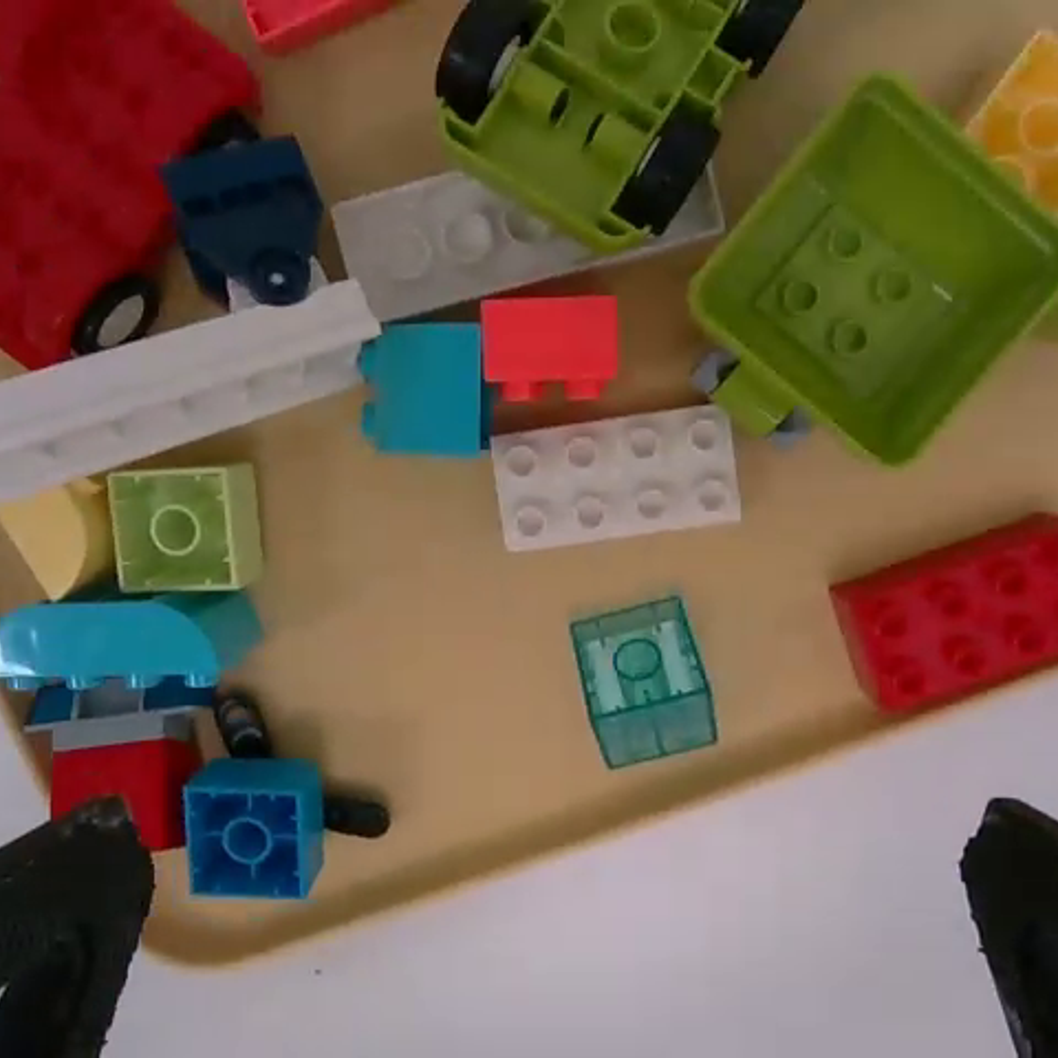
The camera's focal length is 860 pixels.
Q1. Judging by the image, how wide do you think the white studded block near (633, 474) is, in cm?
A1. about 3.1 cm

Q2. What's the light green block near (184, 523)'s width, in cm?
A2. about 3.5 cm

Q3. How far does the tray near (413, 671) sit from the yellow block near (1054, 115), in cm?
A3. about 21.6 cm

